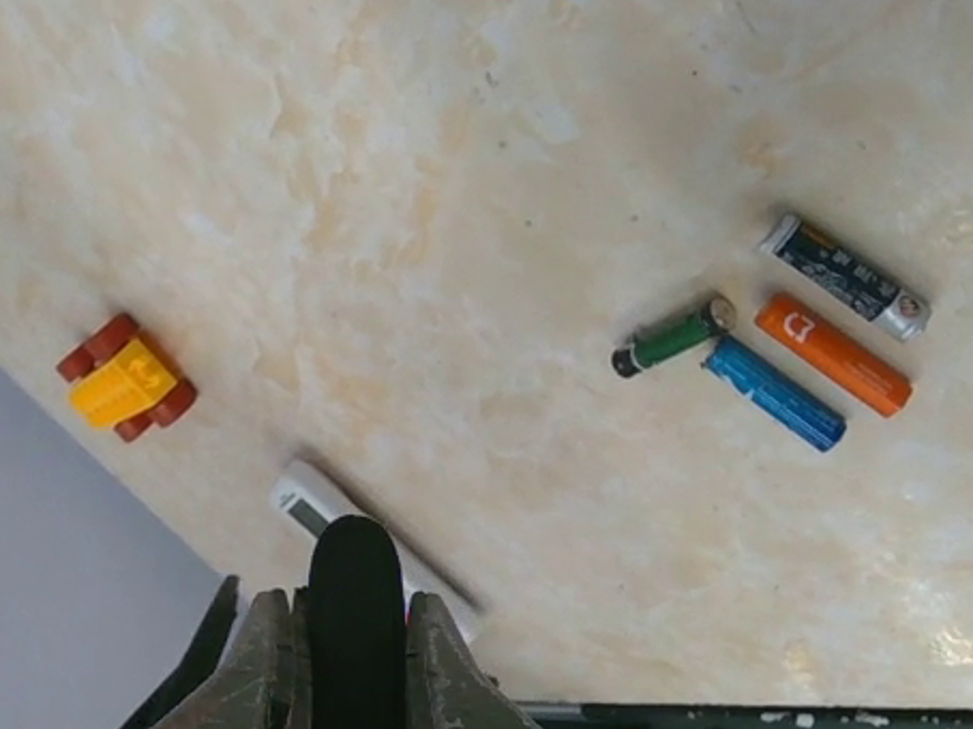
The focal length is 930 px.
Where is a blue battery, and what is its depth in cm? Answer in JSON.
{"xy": [736, 363], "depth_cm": 26.1}
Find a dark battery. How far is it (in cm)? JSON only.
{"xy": [798, 243], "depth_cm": 22.2}
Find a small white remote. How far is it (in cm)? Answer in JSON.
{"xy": [294, 500], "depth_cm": 48.1}
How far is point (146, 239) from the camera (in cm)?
42.4
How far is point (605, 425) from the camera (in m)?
0.325
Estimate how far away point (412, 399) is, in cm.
38.8
